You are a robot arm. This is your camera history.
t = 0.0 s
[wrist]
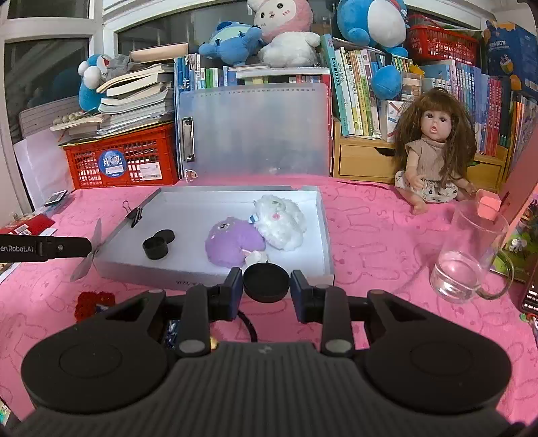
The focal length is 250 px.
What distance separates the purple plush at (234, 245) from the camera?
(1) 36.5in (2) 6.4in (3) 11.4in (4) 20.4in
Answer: (3)
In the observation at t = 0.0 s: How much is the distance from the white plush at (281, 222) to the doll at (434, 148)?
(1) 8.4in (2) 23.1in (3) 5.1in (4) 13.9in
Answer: (4)
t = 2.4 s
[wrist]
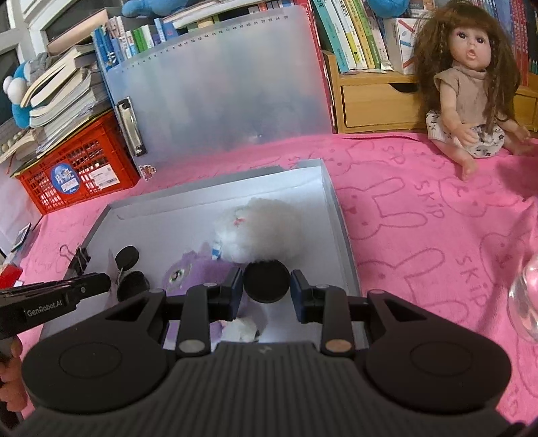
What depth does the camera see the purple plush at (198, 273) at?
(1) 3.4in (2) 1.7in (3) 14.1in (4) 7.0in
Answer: (4)
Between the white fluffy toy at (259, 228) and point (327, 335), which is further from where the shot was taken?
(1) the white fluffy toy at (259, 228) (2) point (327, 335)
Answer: (1)
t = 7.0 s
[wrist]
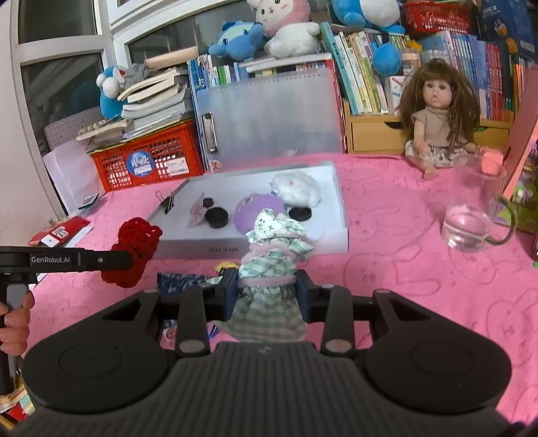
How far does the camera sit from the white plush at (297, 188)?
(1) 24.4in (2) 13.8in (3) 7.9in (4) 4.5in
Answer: (2)
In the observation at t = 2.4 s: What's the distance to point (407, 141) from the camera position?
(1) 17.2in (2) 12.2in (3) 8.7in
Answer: (2)
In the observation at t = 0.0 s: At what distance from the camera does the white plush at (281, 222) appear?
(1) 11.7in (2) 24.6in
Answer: (1)
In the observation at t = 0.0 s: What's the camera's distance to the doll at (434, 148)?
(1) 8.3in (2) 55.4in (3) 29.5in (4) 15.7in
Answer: (4)
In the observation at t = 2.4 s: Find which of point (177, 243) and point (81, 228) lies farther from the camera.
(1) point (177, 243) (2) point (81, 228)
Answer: (2)
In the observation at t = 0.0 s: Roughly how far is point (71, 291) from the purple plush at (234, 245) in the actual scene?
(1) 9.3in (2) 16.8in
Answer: (1)
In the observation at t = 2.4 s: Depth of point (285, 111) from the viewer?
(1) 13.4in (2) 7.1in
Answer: (1)
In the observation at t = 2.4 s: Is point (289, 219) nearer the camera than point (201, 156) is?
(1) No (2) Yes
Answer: (2)
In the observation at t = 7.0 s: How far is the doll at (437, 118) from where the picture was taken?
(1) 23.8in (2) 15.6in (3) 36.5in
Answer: (2)
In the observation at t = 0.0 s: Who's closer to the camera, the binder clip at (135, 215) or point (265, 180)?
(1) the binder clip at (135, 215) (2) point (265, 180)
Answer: (1)
